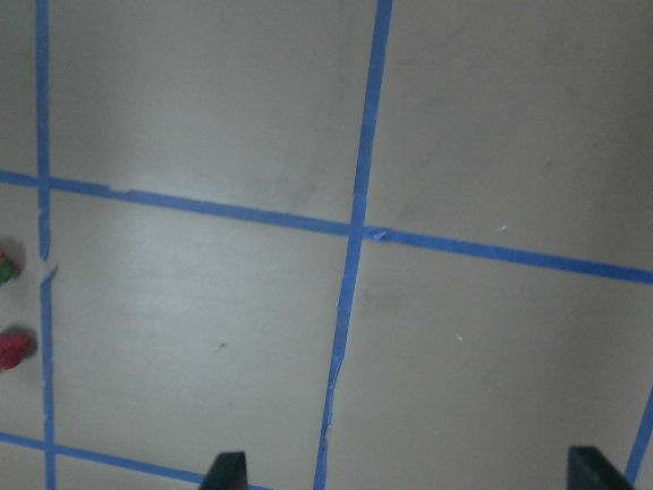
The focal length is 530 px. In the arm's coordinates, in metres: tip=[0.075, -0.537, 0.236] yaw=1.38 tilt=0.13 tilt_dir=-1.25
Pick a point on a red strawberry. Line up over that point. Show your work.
Red strawberry: at (16, 345)
Going straight down, the gripper lands at: (419, 297)
Gap right in the picture ≈ -0.327 m
Gap up in the picture ≈ -0.037 m
Picture right, in the arm's axes = (cos(yaw), sin(yaw)) = (cos(1.38), sin(1.38)) = (0.190, 0.982)
Picture up, in the arm's axes = (-sin(yaw), cos(yaw)) = (-0.982, 0.190)
Move = gap right * picture right + gap up * picture up = -0.327 * (0.190, 0.982) + (-0.037) * (-0.982, 0.190) = (-0.026, -0.328) m
Target = tip + move = (0.075, -0.537) + (-0.026, -0.328) = (0.049, -0.865) m
Length of the move = sqrt((-0.026)^2 + (-0.328)^2) = 0.329 m
Lined up already (within 0.02 m)? 0.329 >= 0.02, so no
